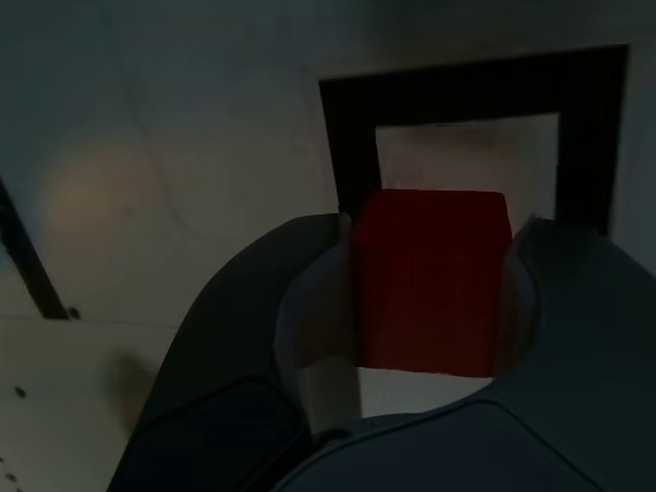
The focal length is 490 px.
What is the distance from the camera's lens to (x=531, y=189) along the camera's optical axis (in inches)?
6.62

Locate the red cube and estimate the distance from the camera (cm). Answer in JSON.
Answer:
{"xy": [433, 279], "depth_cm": 11.1}

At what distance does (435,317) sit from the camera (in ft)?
0.37

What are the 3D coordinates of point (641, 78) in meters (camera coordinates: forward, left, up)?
(0.144, -0.094, 0.050)

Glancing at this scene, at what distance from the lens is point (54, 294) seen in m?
0.27

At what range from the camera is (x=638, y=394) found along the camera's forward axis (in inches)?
2.36

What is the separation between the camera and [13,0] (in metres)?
0.20

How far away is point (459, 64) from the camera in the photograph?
15.8cm

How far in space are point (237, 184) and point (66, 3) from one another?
0.301 ft

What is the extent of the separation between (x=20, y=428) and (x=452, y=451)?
0.39 metres

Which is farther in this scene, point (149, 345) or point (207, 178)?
point (149, 345)

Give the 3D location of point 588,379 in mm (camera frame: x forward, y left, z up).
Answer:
(63, -34, -18)

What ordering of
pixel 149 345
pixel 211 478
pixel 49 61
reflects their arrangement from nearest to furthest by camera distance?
pixel 211 478 → pixel 49 61 → pixel 149 345

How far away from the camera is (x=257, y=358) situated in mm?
78

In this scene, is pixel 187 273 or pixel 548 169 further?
pixel 187 273

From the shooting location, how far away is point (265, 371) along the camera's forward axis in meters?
0.07

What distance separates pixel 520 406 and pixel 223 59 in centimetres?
16.3

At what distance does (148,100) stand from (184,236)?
6.0 cm
